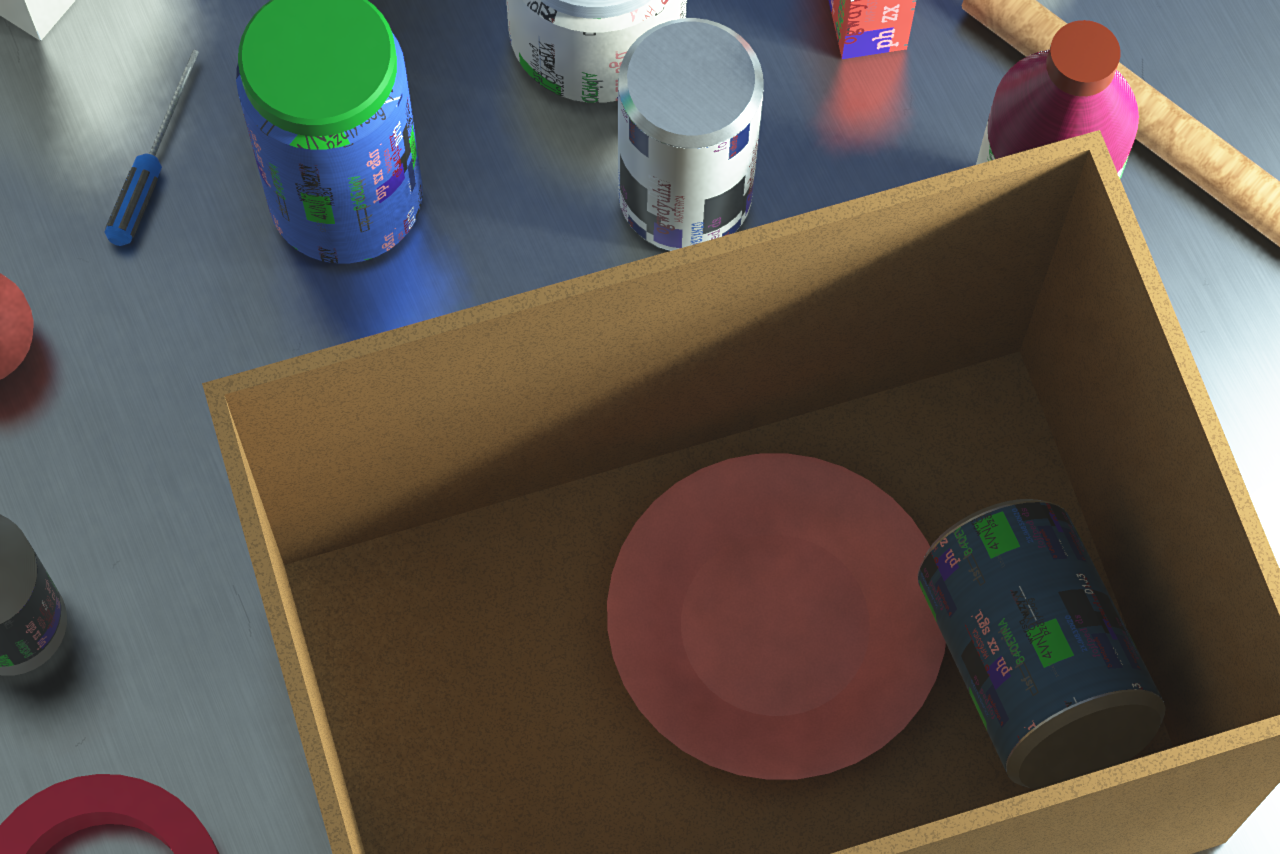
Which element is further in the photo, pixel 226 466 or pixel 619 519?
pixel 619 519

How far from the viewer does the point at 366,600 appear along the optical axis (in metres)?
1.327

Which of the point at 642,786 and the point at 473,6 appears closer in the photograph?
the point at 642,786

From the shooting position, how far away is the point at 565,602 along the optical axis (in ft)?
4.356

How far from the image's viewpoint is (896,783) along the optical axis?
51.11 inches

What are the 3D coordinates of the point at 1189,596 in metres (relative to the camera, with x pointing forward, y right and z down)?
(1.213, 0.233, 0.072)

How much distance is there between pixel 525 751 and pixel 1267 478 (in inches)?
14.76

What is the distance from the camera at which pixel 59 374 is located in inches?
53.93

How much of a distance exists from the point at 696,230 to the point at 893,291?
14.8cm

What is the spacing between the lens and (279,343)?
1.376m

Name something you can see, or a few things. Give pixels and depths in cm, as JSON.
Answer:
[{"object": "screwdriver", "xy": [142, 178], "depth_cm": 139.1}, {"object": "plate", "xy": [774, 616], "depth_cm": 132.2}]

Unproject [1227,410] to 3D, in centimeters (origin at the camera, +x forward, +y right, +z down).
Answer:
(136.8, 28.1, -0.8)

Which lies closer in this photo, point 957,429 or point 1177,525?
point 1177,525

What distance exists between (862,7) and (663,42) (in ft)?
0.439

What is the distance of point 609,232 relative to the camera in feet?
4.588

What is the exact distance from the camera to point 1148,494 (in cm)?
122.9

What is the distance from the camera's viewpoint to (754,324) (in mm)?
1236

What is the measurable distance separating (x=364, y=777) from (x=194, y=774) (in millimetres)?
78
